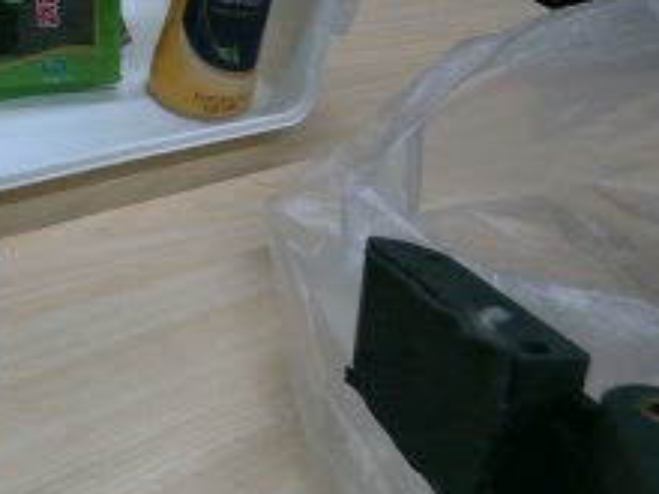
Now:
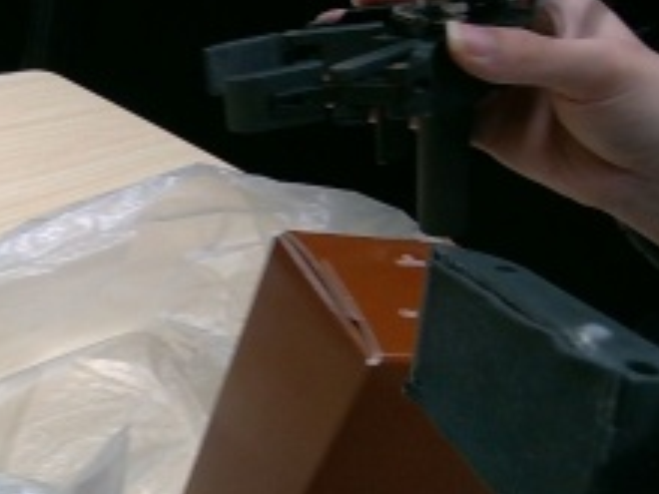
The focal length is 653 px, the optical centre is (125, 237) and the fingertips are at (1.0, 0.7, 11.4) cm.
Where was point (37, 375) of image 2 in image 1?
[435, 221]
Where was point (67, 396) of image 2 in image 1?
[471, 248]
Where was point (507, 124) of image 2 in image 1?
out of view
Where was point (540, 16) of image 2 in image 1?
out of view
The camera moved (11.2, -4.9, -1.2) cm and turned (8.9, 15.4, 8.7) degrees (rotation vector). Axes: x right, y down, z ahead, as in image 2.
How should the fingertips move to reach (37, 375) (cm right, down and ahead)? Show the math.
Match in image 1: (435, 221)
Lens distortion: small
Corrected for the turn = (435, 221) rotated by (-8.9, -15.4, -8.7) degrees = (243, 290)
Parallax in x = 243 − 37 = 206 px
Pixels from centre = 243 − 125 = 118 px
Depth = (focal length × move right − pixels from centre × move ahead) / parallax = (653 × 11.2 − 118 × (-1.2)) / 206 = (7313.6 − (-141.6)) / 206 = 7455.2 / 206 = 36.2 cm
Right of the camera = (x − centre x) × depth / focal length = (37 − 125) × 36.2 / 653 = -4.9 cm
Down from the camera = (y − centre y) × depth / focal length = (375 − 237) × 36.2 / 653 = 7.7 cm
From the fingertips = (right, down, depth) − fingertips = (-4.9, 7.7, 36.2) − (1.0, 0.7, 11.4) = (-5.9, 7.0, 24.8) cm
Between the fingers? no
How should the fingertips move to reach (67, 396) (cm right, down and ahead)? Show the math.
Match in image 1: (471, 248)
Lens distortion: small
Corrected for the turn = (471, 248) rotated by (-8.9, -15.4, -8.7) degrees = (278, 309)
Parallax in x = 278 − 67 = 211 px
Pixels from centre = 278 − 125 = 153 px
Depth = (focal length × move right − pixels from centre × move ahead) / parallax = (653 × 11.2 − 153 × (-1.2)) / 211 = (7313.6 − (-183.6)) / 211 = 7497.2 / 211 = 35.5 cm
Right of the camera = (x − centre x) × depth / focal length = (67 − 125) × 35.5 / 653 = -3.2 cm
Down from the camera = (y − centre y) × depth / focal length = (396 − 237) × 35.5 / 653 = 8.6 cm
From the fingertips = (right, down, depth) − fingertips = (-3.2, 8.6, 35.5) − (1.0, 0.7, 11.4) = (-4.2, 7.9, 24.1) cm
Between the fingers? no
